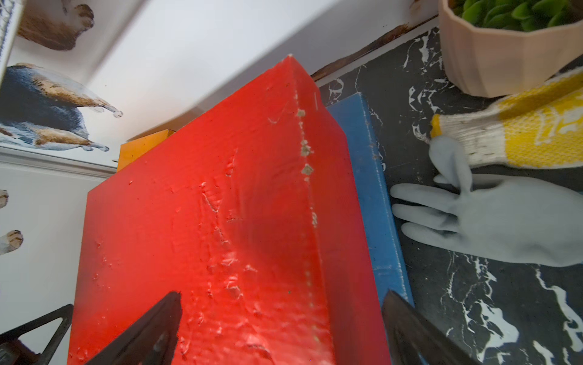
**Suppose the left side of the image were blacked out. Would the grey rubber glove seen at (511,218) be hidden?**
no

**Suppose two copies of the green plant seen at (519,15) slid sideways at the same speed in opposite directions. Which way, right or left, is the one that exits the photo last going?**
left

